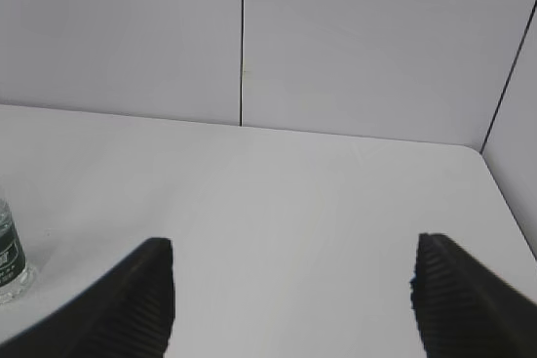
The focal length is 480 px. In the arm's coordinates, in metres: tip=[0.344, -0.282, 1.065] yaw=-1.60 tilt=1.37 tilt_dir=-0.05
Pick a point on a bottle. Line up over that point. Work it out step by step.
Bottle: at (11, 272)
Spot straight below the gripper: below the image
Offset right in the image ≈ -0.218 m
Offset up in the image ≈ 0.220 m
Image right, in the arm's axes = (cos(yaw), sin(yaw)) = (cos(-1.60), sin(-1.60)) = (-0.029, -1.000)
Image up, in the arm's axes = (-sin(yaw), cos(yaw)) = (1.000, -0.029)
Move = offset right * image right + offset up * image up = -0.218 * (-0.029, -1.000) + 0.220 * (1.000, -0.029) = (0.226, 0.212) m
New position = tip + move = (0.344, -0.282) + (0.226, 0.212) = (0.570, -0.070) m
Distance to move = sqrt(0.226^2 + 0.212^2) = 0.310 m
Lined up to begin with (within 0.02 m)? 0.310 >= 0.02, so no
